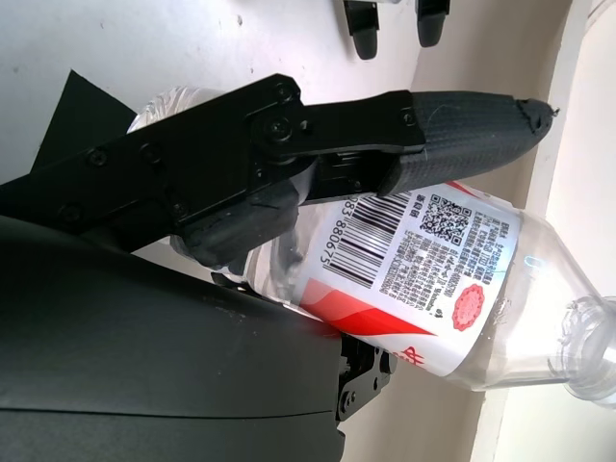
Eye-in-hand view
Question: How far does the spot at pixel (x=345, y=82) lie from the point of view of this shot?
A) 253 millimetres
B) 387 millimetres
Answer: B

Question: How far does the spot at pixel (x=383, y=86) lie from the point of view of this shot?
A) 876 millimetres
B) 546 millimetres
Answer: B

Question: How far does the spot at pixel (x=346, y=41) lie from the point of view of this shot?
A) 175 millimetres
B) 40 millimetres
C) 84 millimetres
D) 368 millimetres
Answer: D

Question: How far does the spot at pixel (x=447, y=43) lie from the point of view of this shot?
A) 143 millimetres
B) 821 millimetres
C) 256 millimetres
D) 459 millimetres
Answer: B

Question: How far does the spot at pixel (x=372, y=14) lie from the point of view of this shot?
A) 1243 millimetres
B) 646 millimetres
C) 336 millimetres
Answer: C

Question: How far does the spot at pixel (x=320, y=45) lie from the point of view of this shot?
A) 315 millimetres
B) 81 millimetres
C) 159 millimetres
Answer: A

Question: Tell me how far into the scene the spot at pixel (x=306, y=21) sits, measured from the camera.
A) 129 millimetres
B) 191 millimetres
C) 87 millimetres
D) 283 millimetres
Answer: D

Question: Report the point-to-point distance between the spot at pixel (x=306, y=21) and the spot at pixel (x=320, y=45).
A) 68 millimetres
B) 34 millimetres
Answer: B

